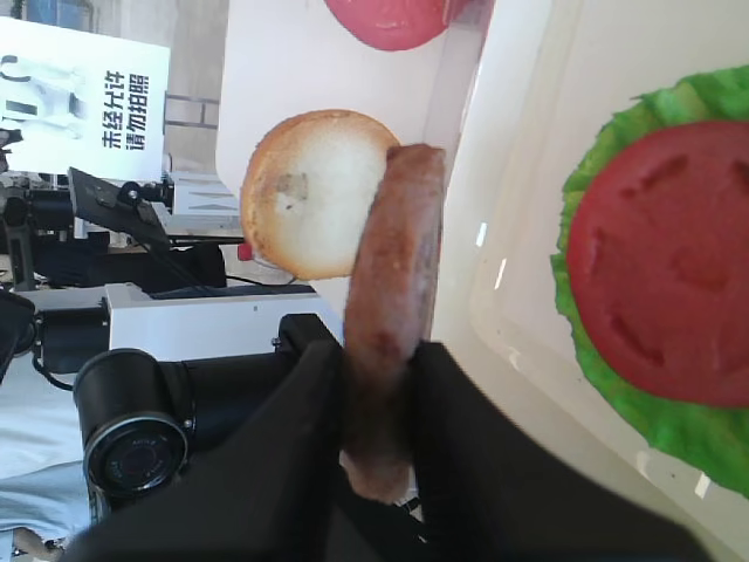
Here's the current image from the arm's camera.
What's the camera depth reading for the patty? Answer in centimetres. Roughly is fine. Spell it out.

eleven centimetres

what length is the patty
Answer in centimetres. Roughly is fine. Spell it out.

eight centimetres

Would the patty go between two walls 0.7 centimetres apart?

no

